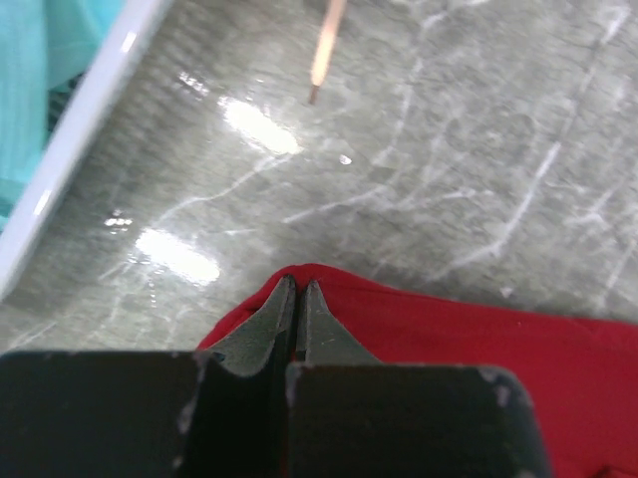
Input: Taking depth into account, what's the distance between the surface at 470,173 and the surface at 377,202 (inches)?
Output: 3.1 in
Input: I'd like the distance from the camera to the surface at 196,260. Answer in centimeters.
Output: 30.4 cm
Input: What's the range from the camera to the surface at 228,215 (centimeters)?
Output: 29.9 cm
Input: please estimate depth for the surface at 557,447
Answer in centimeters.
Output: 35.2 cm
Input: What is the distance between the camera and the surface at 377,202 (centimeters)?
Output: 30.7 cm
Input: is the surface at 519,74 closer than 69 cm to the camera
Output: yes
